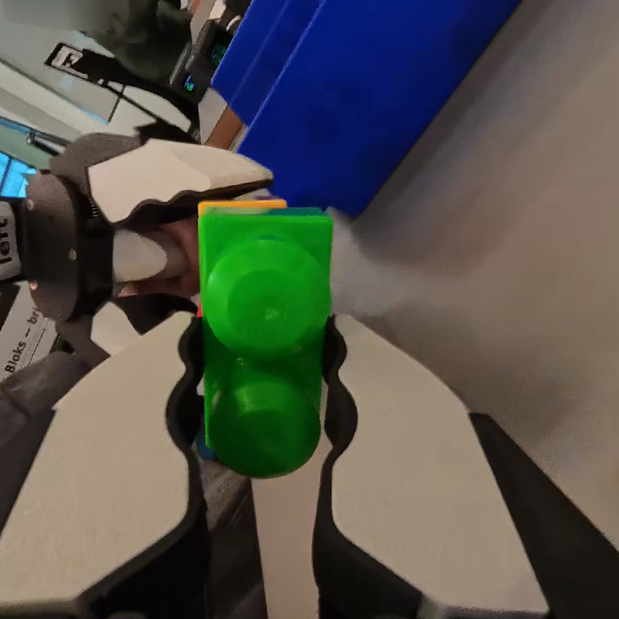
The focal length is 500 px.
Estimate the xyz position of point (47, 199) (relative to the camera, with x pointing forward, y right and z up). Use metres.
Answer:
(0.240, -0.129, 0.052)

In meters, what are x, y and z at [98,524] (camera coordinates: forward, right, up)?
(0.066, -0.030, -0.031)

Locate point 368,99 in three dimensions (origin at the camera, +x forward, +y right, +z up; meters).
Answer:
(0.324, 0.033, 0.124)

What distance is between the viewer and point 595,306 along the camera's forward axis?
8.00 inches

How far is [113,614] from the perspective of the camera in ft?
0.191

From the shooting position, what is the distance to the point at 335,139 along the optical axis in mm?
332

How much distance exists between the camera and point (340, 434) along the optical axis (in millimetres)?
97

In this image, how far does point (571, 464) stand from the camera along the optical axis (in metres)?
0.183

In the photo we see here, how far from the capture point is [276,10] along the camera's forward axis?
0.465 m

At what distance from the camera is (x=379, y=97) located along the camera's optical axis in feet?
1.069

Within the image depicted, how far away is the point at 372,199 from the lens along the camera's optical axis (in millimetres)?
368

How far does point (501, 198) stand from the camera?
0.880 feet
